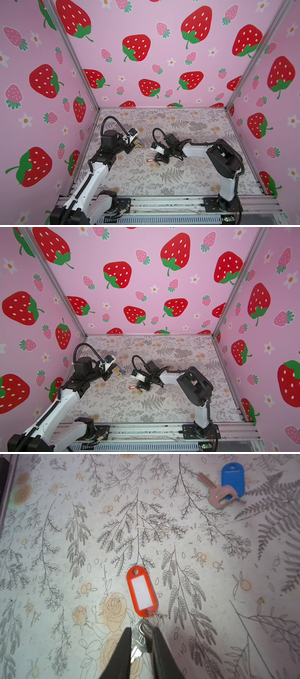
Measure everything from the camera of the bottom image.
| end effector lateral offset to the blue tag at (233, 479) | right: 0.10 m |
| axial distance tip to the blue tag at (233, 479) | 0.10 m |
